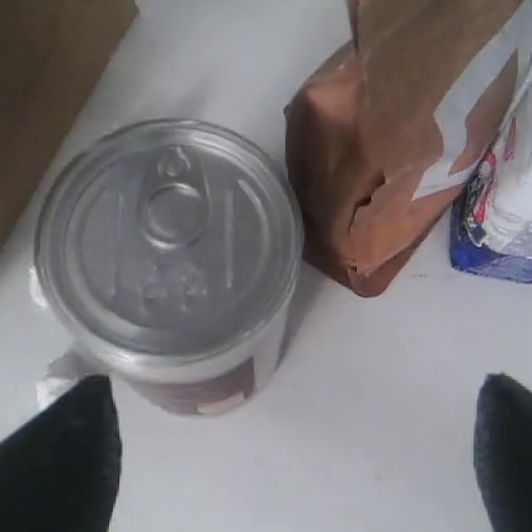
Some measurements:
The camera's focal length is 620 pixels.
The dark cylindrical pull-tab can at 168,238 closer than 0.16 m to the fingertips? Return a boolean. True
